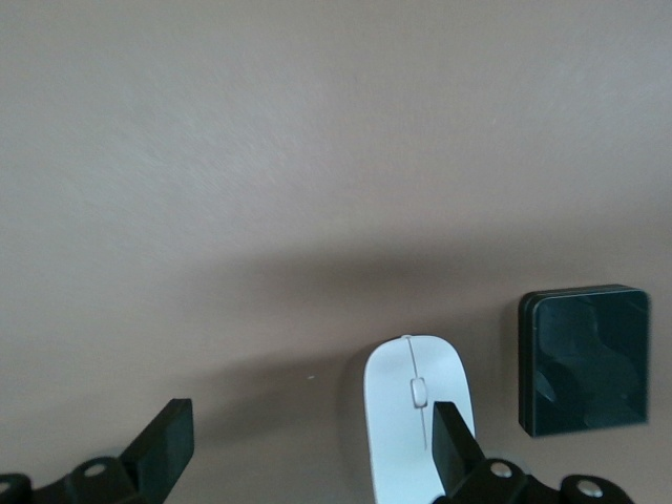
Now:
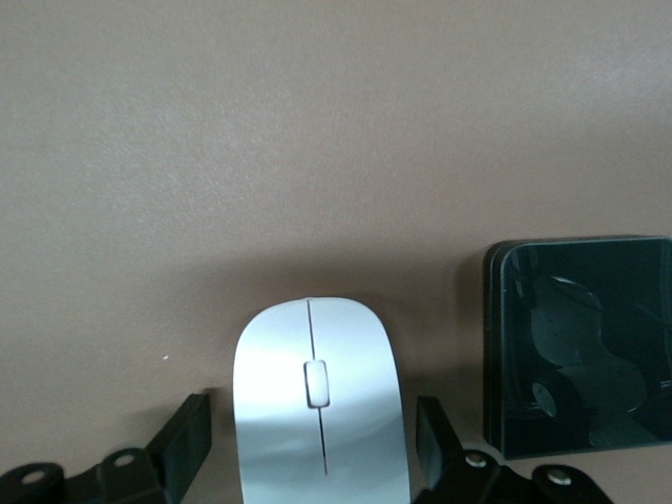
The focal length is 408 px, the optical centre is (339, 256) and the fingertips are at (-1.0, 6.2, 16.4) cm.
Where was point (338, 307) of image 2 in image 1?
[428, 342]
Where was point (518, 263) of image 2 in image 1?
[545, 311]
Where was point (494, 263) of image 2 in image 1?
[526, 309]
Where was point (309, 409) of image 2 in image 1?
[414, 409]
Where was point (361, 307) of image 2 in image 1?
[443, 341]
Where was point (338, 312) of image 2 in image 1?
[428, 345]
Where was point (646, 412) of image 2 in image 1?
[634, 396]
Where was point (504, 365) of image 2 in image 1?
[534, 375]
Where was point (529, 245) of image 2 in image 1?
[553, 298]
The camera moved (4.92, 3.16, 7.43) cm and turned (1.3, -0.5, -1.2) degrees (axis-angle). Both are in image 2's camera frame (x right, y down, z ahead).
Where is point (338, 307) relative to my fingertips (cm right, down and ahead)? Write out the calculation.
Same point in image 1: (428, 342)
Lens distortion: small
With the camera's turn undone = (428, 342) rotated by (-1.3, 0.5, 1.2) degrees = (430, 354)
Disparity in x = 430 - 338 = 92 px
Pixels from centre = 430 - 339 = 91 px
Depth = (focal length * move right - pixels from centre * move ahead) / disparity = (408 * 4.92 - 91 * 7.43) / 92 = (2007.36 - 676.13) / 92 = 1331.23 / 92 = 14.5 cm
Right of the camera = (x - centre x) * depth / focal length = (338 - 339) * 14.5 / 408 = 0.0 cm
Down from the camera = (y - centre y) * depth / focal length = (307 - 256) * 14.5 / 408 = 1.8 cm
Offset = (right, down, depth) - fingertips = (0.0, 1.8, 14.5) - (-1.0, 6.2, 16.4) = (1.0, -4.4, -1.9) cm
Is that point where the fingertips would close? no
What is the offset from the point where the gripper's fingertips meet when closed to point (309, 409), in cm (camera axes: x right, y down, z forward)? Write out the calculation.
Same point in image 1: (414, 409)
Lens distortion: small
With the camera's turn undone = (414, 409) rotated by (-1.3, 0.5, 1.2) degrees = (415, 422)
Disparity in x = 415 - 309 = 106 px
Pixels from centre = 415 - 339 = 76 px
Depth = (focal length * move right - pixels from centre * move ahead) / disparity = (408 * 4.92 - 76 * 7.43) / 106 = (2007.36 - 564.68) / 106 = 1442.68 / 106 = 13.6 cm
Right of the camera = (x - centre x) * depth / focal length = (309 - 339) * 13.6 / 408 = -1.0 cm
Down from the camera = (y - centre y) * depth / focal length = (409 - 256) * 13.6 / 408 = 5.1 cm
Offset = (right, down, depth) - fingertips = (-1.0, 5.1, 13.6) - (-1.0, 6.2, 16.4) = (0.0, -1.1, -2.8) cm
Is that point where the fingertips would close? maybe
